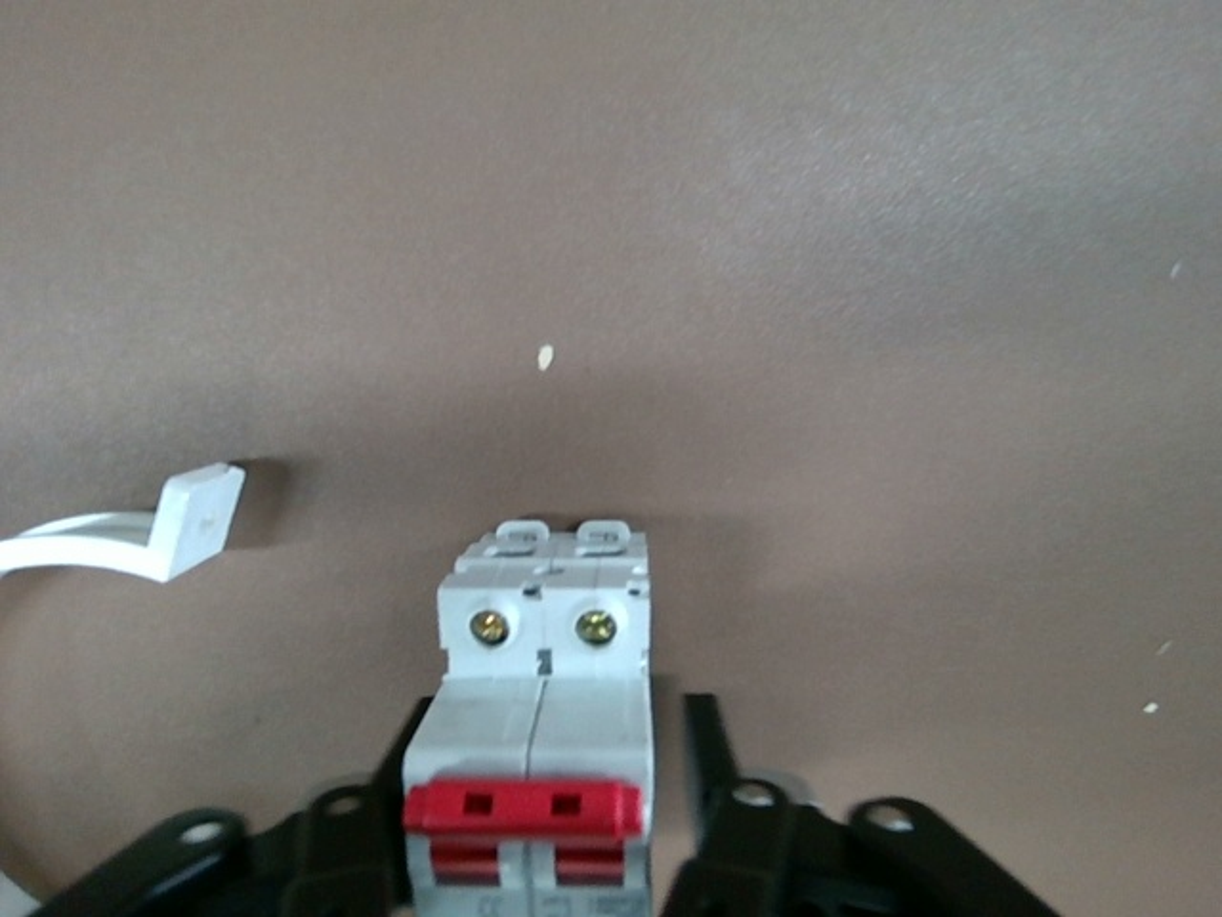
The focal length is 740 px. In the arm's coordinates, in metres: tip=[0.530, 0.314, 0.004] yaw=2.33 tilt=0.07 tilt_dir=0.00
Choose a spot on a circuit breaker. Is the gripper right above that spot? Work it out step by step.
Circuit breaker: pixel (541, 717)
Going straight down, the gripper lands at: (570, 713)
Error right in the picture: about 0.001 m
Error up in the picture: about 0.029 m
Picture right, in the arm's axes = (cos(yaw), sin(yaw)) = (cos(2.33), sin(2.33)) = (-0.688, 0.725)
Picture up, in the arm's axes = (-sin(yaw), cos(yaw)) = (-0.725, -0.688)
Move = error right * picture right + error up * picture up = 0.001 * (-0.688, 0.725) + 0.029 * (-0.725, -0.688) = (-0.022, -0.019) m
New position = tip + move = (0.530, 0.314) + (-0.022, -0.019) = (0.508, 0.295) m
Length of the move = sqrt((-0.022)^2 + (-0.019)^2) = 0.029 m
Lined up (within 0.02 m)? 0.029 >= 0.02, so no
